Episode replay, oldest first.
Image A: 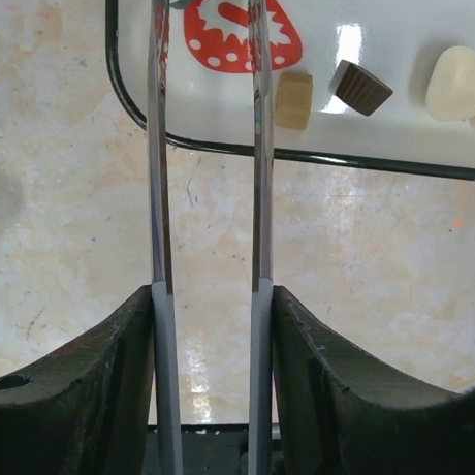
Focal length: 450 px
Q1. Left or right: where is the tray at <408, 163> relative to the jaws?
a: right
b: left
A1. a

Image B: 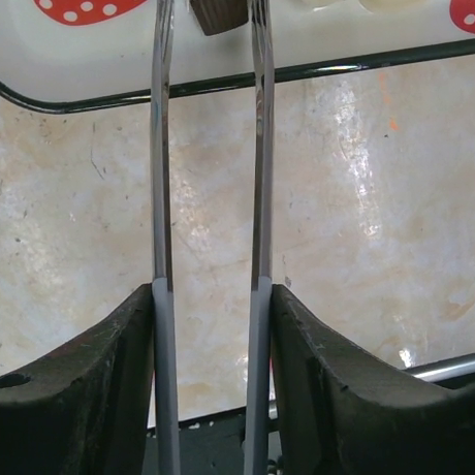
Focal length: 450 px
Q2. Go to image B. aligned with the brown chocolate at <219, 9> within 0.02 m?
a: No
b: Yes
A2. a

